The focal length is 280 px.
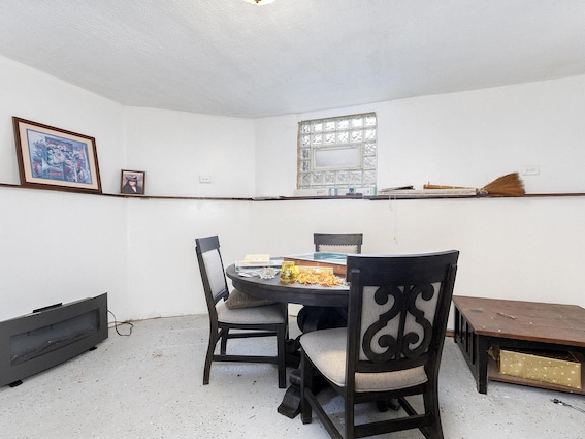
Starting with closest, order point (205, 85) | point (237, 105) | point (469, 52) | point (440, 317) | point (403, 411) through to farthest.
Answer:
point (440, 317), point (403, 411), point (469, 52), point (205, 85), point (237, 105)

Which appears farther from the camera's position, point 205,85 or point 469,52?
point 205,85

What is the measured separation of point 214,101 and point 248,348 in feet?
7.85

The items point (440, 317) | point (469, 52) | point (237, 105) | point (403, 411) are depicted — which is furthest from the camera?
point (237, 105)

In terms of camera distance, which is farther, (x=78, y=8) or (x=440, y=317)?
(x=78, y=8)

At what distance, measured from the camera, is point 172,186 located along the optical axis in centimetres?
316

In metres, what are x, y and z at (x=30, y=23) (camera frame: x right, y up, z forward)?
(-1.60, 1.20, 1.72)

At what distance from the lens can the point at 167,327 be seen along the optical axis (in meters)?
2.77

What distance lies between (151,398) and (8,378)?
95 centimetres

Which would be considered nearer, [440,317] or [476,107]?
[440,317]

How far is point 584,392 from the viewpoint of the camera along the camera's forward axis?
163cm

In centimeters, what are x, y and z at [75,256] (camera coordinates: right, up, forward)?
(-191, -33, 248)

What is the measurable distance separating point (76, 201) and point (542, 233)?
4041 millimetres

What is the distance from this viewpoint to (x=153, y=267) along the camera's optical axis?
3036 mm

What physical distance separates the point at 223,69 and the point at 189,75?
328 mm

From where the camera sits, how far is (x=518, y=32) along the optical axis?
1.75 m

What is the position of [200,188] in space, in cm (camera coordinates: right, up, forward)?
(-106, 36, 324)

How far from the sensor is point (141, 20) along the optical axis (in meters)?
1.68

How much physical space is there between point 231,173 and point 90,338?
2060 millimetres

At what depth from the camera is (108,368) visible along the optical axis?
2.04 metres

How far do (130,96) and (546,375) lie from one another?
399 centimetres

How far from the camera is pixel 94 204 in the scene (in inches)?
104

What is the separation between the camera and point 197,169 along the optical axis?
323cm
